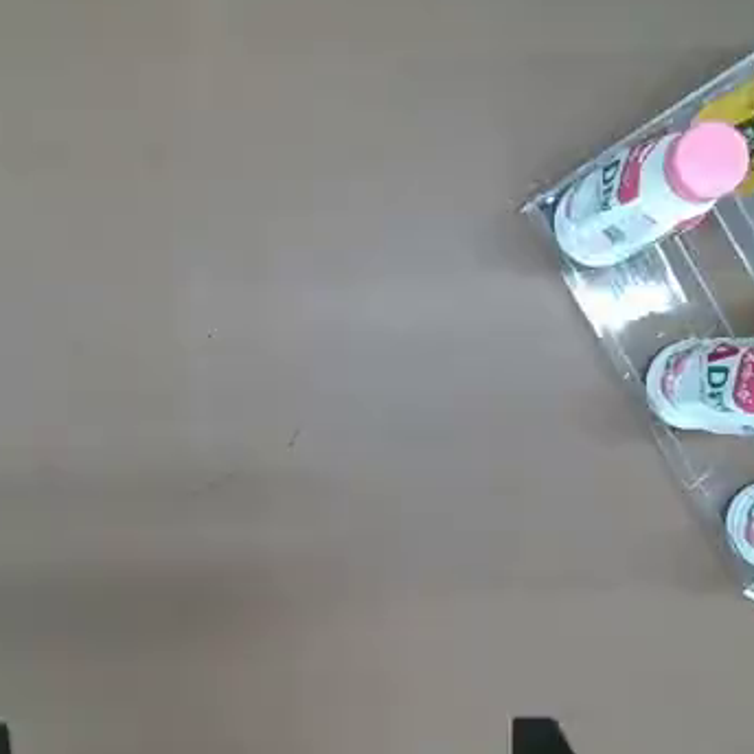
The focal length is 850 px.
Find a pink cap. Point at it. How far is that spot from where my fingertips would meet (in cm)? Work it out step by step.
Where the fingertips would meet: at (269, 726), depth ≈ 15.6 cm
Pink cap: at (704, 163), depth ≈ 43.8 cm
Forward = object depth - fingertip depth = 43.8 - 15.6 = 28.2 cm
Right of the fingertips ≈ 21.0 cm
Down from the fingertips ≈ -19.3 cm
Distance = √(forward² + right² + down²) = √(28.2² + 21.0² + (-19.3)²) = 40.1 cm
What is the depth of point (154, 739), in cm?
66.4
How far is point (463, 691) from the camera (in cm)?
66.2
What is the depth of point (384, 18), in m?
0.630
